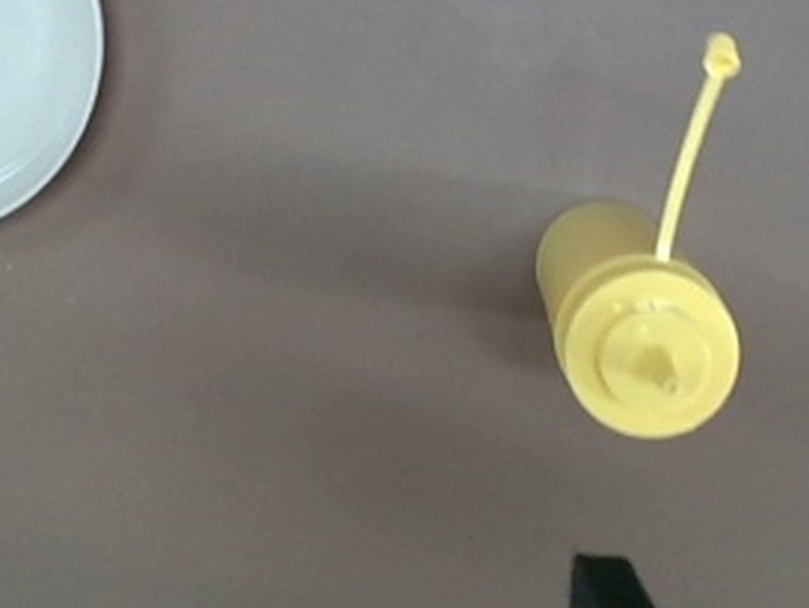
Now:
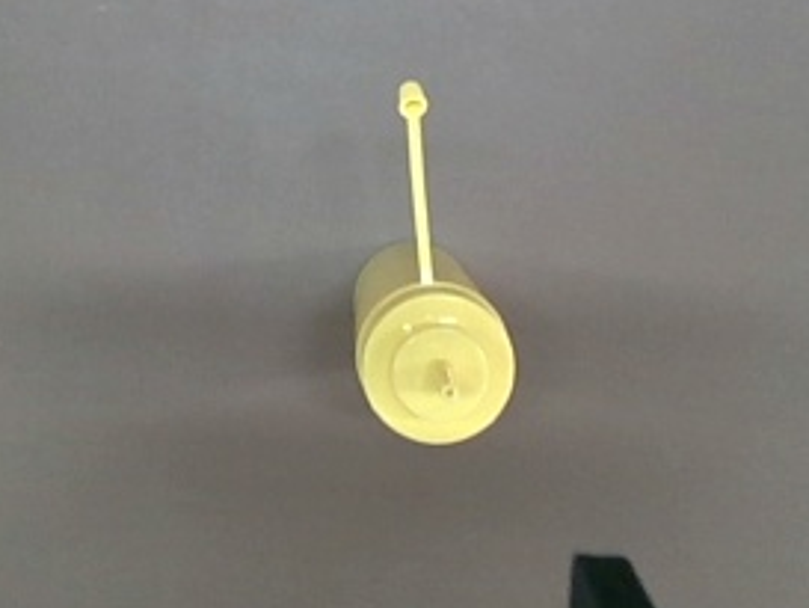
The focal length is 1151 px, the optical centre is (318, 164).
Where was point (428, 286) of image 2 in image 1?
[665, 263]
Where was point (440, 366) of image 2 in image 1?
[658, 353]
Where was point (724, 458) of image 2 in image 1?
out of view
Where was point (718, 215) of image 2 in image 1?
out of view
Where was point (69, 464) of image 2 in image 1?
[197, 325]
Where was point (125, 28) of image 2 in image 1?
out of view
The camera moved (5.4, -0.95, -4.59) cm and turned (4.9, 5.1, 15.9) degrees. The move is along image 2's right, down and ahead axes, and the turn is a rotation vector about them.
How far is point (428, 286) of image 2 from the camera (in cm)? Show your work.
Match in image 1: (665, 263)
Lens distortion: small
Corrected for the turn = (665, 263) rotated by (-4.9, -5.1, -15.9) degrees = (586, 275)
Disparity in x = 586 - 428 = 158 px
Pixels from centre = 586 - 318 = 268 px
Depth = (focal length · move right - pixels from centre · move ahead) / disparity = (1151 · 5.4 - 268 · (-4.59)) / 158 = (6215.4 - (-1230.12)) / 158 = 7445.52 / 158 = 47.1 cm
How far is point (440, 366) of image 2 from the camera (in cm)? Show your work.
Match in image 1: (658, 353)
Lens distortion: small
Corrected for the turn = (658, 353) rotated by (-4.9, -5.1, -15.9) degrees = (606, 363)
Disparity in x = 606 - 440 = 166 px
Pixels from centre = 606 - 318 = 288 px
Depth = (focal length · move right - pixels from centre · move ahead) / disparity = (1151 · 5.4 - 288 · (-4.59)) / 166 = (6215.4 - (-1321.92)) / 166 = 7537.32 / 166 = 45.4 cm
